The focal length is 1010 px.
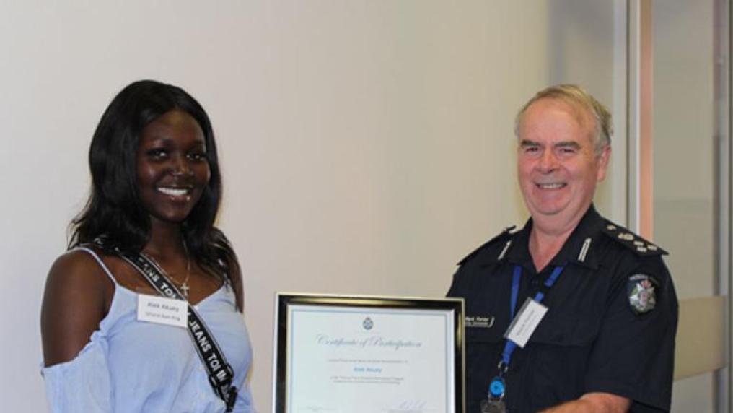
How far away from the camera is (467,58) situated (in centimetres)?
410

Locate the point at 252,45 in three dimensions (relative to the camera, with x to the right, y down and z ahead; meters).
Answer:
(-0.34, -0.48, 3.01)

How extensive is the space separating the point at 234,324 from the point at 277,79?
99 centimetres

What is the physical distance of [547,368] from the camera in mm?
2537

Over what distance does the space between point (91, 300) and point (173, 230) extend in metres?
0.38

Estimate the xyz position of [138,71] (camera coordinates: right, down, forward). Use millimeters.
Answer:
(-594, -352, 2627)

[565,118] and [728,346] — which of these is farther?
[728,346]

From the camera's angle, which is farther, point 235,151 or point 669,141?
point 669,141

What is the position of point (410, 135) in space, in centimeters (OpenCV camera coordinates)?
(16, -26, 375)

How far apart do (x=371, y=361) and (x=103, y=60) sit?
1011 millimetres

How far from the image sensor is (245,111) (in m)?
2.98

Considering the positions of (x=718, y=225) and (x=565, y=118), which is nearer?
(x=565, y=118)

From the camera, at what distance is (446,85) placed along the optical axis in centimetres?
395

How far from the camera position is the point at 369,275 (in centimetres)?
356

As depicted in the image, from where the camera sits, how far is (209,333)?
2.29 m

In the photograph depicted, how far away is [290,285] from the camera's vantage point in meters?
3.18

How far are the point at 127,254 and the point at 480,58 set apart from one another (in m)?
2.33

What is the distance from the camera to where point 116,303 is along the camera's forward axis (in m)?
2.12

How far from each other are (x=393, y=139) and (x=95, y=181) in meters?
1.61

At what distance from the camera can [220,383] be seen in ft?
7.50

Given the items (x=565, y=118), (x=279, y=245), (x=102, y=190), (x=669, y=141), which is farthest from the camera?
(x=669, y=141)

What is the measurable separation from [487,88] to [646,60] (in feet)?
4.24

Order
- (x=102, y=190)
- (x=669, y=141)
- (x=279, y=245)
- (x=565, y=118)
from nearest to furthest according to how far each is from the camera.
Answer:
(x=102, y=190) → (x=565, y=118) → (x=279, y=245) → (x=669, y=141)
